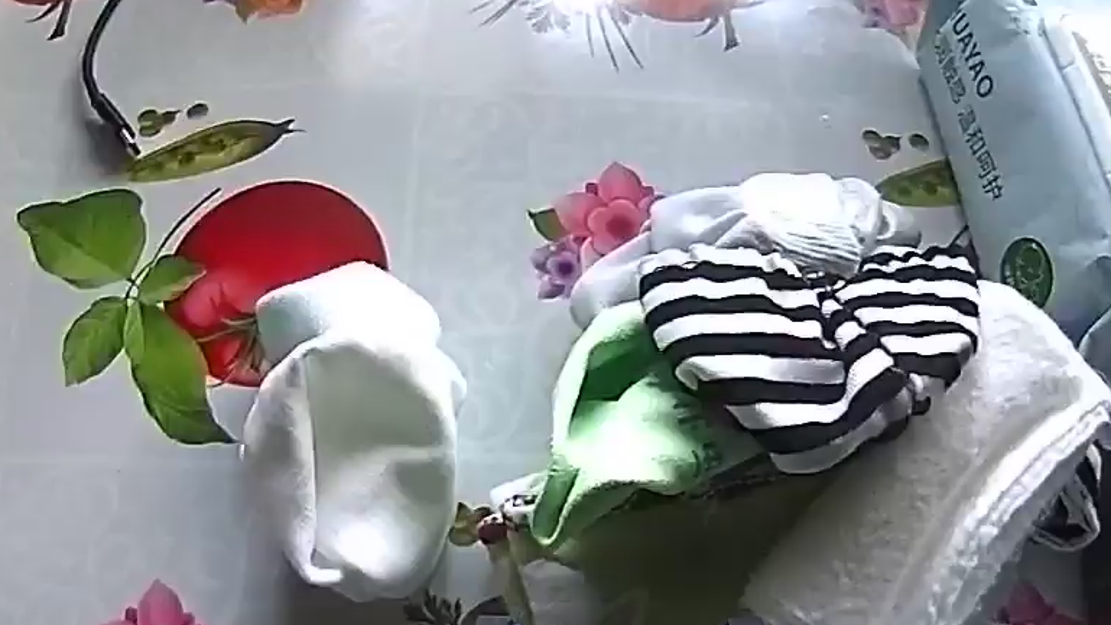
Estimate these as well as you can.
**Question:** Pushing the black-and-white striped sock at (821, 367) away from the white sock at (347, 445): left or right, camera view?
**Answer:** Right.

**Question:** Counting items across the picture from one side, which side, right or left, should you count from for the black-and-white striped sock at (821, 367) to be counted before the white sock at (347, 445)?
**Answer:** Right.

